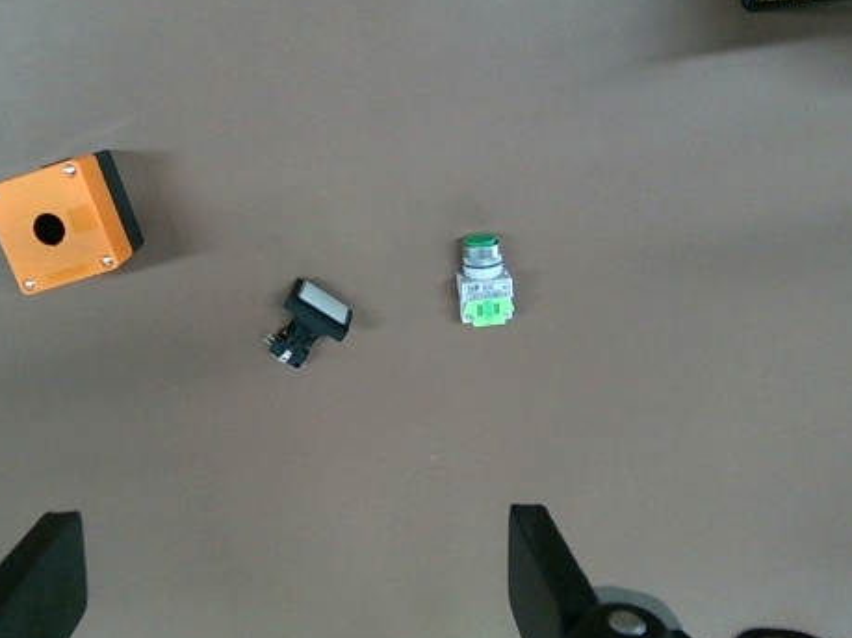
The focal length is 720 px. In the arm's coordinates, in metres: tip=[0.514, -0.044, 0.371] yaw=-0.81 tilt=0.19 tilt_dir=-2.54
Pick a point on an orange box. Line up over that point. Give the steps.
Orange box: at (58, 225)
Spot straight below the gripper: (347, 199)
Offset right in the image ≈ -0.194 m
Offset up in the image ≈ -0.005 m
Image right, in the arm's axes = (cos(yaw), sin(yaw)) = (cos(-0.81), sin(-0.81)) = (0.689, -0.724)
Image up, in the arm's axes = (-sin(yaw), cos(yaw)) = (0.724, 0.689)
Move = offset right × image right + offset up × image up = -0.194 × (0.689, -0.724) + (-0.005) × (0.724, 0.689) = (-0.137, 0.137) m
Goal = tip + move = (0.514, -0.044) + (-0.137, 0.137) = (0.377, 0.093) m
Distance to move = √((-0.137)² + 0.137²) = 0.194 m
Lined up before the move (within 0.02 m)? 0.194 ≥ 0.02, so no
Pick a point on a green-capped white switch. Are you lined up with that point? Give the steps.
Green-capped white switch: at (483, 280)
Spot straight below the gripper: (347, 199)
Offset right in the image ≈ 0.098 m
Offset up in the image ≈ -0.056 m
Image right, in the arm's axes = (cos(yaw), sin(yaw)) = (cos(-0.81), sin(-0.81)) = (0.689, -0.724)
Image up, in the arm's axes = (-sin(yaw), cos(yaw)) = (0.724, 0.689)
Move = offset right × image right + offset up × image up = 0.098 × (0.689, -0.724) + (-0.056) × (0.724, 0.689) = (0.027, -0.110) m
Goal = tip + move = (0.514, -0.044) + (0.027, -0.110) = (0.541, -0.154) m
Distance to move = √(0.027² + (-0.110)²) = 0.113 m
Lined up (within 0.02 m)? 0.113 ≥ 0.02, so no
